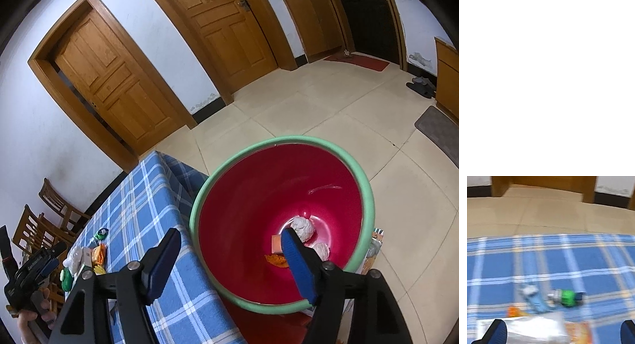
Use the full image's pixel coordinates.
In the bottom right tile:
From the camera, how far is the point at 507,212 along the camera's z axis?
4.985 ft

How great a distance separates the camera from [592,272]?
0.934 ft

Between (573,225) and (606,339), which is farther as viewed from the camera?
(573,225)

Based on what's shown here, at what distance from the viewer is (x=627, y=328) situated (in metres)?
0.096

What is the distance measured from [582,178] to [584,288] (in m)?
1.702

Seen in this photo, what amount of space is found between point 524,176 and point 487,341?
6.691ft

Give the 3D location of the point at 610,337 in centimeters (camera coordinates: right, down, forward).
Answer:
(7.3, 9.5, 20.6)

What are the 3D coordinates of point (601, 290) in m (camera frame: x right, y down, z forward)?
(0.074, 0.044, 0.260)

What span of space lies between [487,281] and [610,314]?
7.27 inches

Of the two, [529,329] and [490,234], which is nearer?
[529,329]

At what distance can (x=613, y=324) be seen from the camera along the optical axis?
0.219 metres

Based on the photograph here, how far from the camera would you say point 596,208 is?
1621 millimetres

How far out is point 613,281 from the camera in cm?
27.3

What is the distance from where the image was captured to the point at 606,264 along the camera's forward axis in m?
0.299

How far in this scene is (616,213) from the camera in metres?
1.572

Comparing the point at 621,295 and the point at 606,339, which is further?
the point at 621,295

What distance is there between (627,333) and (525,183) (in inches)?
80.94
